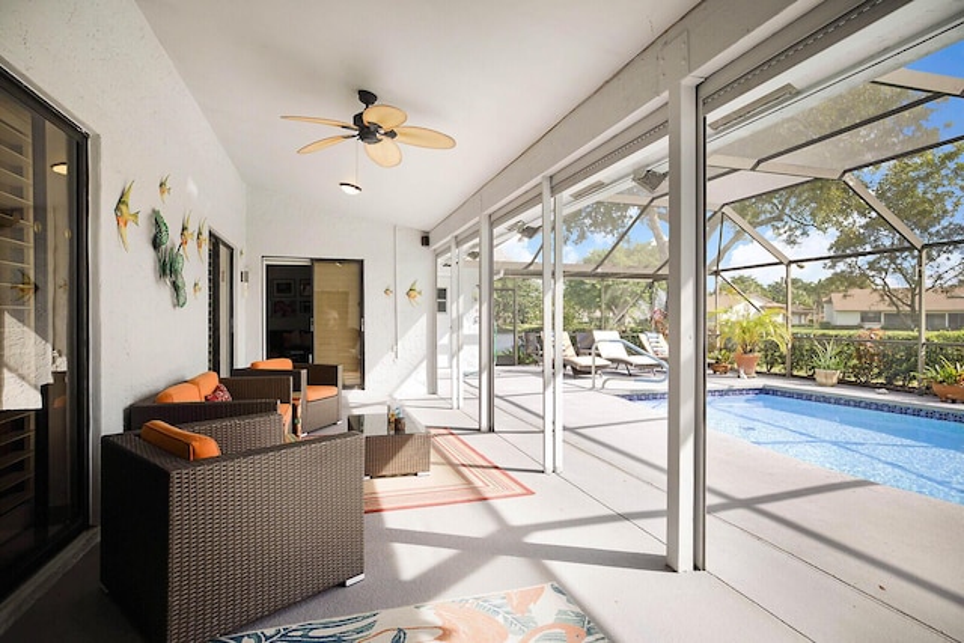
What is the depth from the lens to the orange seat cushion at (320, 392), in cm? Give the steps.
Edge pixels: (305, 393), (338, 393)
Physical size across the view ≈ 34.0 cm
Size in pixels = 338 - 305 = 33 px
Focal length ≈ 520 px
Distance = focal length × physical size / size in pixels = 520 × 34.0 / 33 = 535.8 cm
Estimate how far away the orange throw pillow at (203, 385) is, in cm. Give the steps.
Edge pixels: (197, 389), (218, 375)
Physical size across the view ≈ 19.5 cm
Size in pixels = √((218 - 197)² + (389 - 375)²) = 25 px
Distance = focal length × physical size / size in pixels = 520 × 19.5 / 25 = 405.6 cm
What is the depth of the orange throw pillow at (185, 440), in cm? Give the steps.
Edge pixels: (140, 429), (220, 455)
Physical size across the view ≈ 31.1 cm
Size in pixels = √((220 - 140)² + (455 - 429)²) = 84 px
Distance = focal length × physical size / size in pixels = 520 × 31.1 / 84 = 192.5 cm
